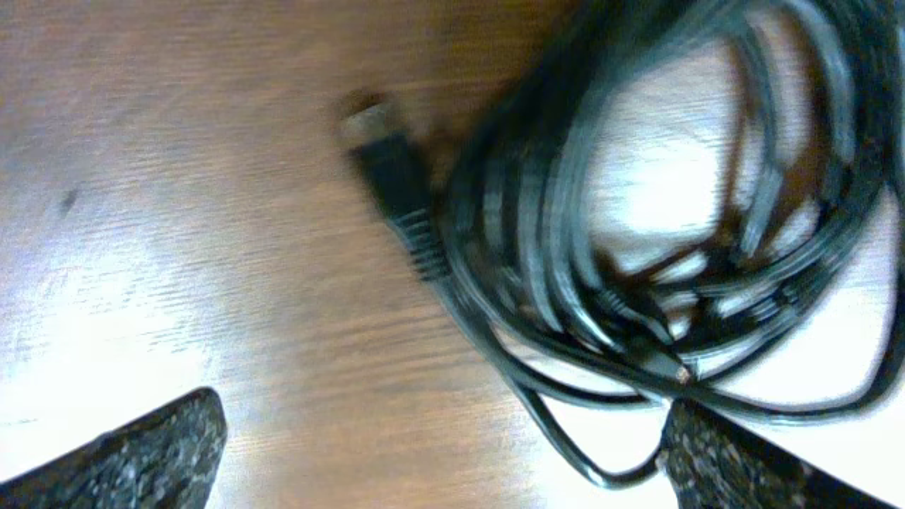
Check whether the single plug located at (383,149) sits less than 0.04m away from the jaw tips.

No.

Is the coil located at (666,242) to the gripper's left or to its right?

Right.

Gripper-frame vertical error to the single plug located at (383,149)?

Up 0.046m.

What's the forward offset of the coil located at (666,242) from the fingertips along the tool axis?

0.061m.

